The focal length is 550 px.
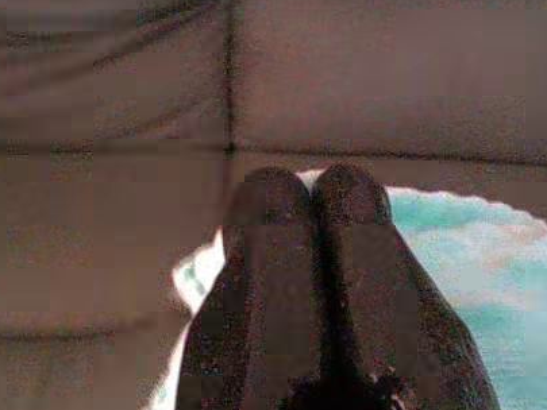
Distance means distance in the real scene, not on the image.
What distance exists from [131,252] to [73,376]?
0.149 m

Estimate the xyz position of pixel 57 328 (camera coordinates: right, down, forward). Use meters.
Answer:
(-0.210, 0.120, 0.546)

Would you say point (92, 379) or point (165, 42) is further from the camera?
point (165, 42)

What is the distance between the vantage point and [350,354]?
6.1 centimetres

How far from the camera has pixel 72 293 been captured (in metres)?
0.564

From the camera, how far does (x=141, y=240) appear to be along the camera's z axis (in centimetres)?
62.0

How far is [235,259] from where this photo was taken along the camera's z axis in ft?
0.238

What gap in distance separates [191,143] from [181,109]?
49 mm

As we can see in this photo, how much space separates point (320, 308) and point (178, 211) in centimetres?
61.2

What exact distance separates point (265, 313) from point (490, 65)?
30.75 inches

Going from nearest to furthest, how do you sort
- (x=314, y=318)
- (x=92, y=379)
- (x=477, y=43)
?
(x=314, y=318) < (x=92, y=379) < (x=477, y=43)

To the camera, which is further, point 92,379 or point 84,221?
point 84,221

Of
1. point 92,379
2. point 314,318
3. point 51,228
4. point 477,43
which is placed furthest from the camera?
point 477,43

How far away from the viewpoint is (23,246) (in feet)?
1.968

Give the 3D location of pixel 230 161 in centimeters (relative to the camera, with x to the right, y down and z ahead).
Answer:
(-6.0, -6.2, 77.1)

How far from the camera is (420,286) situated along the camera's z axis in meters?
0.069

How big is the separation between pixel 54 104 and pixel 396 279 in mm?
732

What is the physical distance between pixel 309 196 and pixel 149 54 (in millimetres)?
695

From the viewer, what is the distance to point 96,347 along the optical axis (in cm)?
52.5

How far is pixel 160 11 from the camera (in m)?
0.722

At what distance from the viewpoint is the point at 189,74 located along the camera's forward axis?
2.482 ft

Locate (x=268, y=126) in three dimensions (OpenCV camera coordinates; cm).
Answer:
(-0.7, -11.3, 77.9)

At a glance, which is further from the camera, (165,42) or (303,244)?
(165,42)
